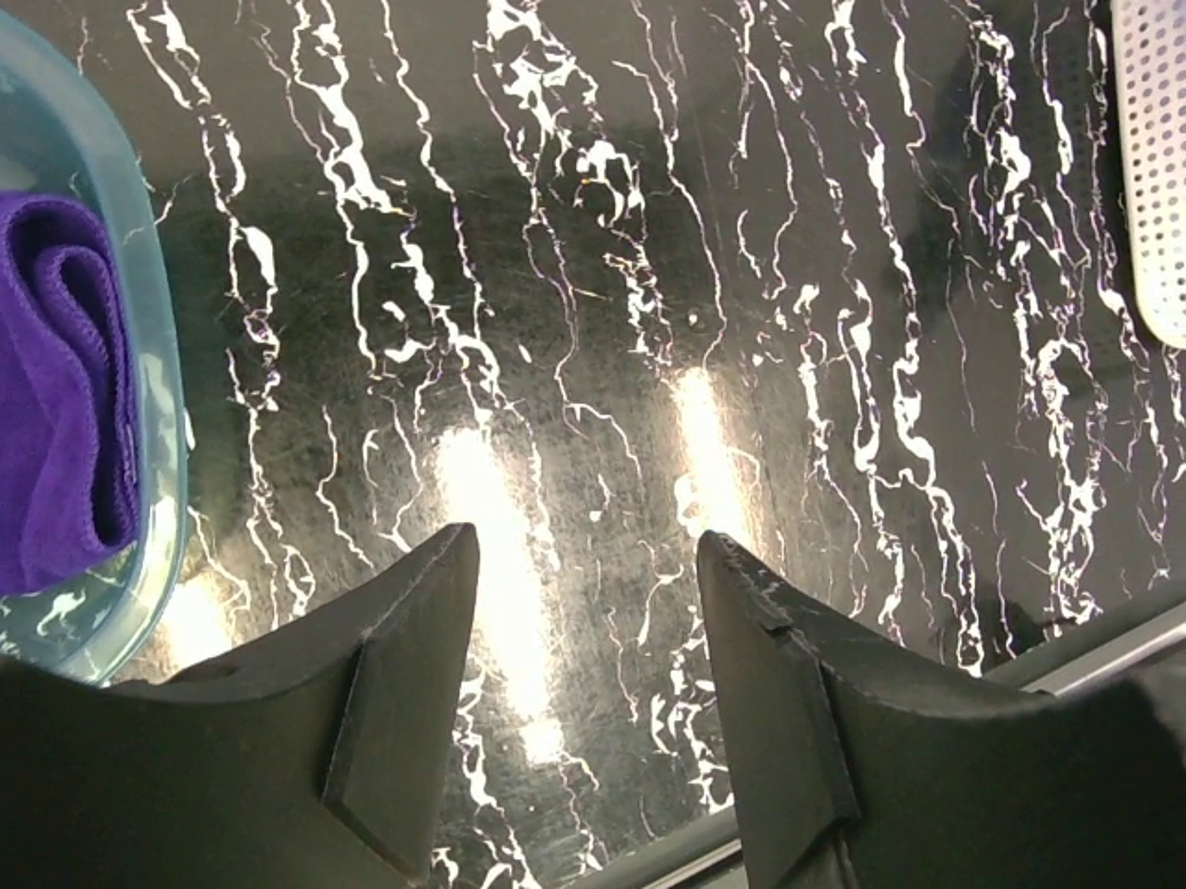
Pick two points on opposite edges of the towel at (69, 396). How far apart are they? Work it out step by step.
Actual span ≈ 14.1 cm
Edge pixels: (69, 200), (69, 576)
Span in pixels = 576 - 200 = 376 px
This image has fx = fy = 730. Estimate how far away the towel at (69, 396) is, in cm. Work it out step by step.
Distance = focal length × actual span / span in pixels = 730 × 14.1 / 376 = 27.4 cm
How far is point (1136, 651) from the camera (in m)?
0.569
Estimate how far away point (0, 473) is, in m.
0.284
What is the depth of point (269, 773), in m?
0.057
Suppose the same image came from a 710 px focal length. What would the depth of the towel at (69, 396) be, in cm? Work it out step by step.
Distance = focal length × actual span / span in pixels = 710 × 14.1 / 376 = 26.6 cm
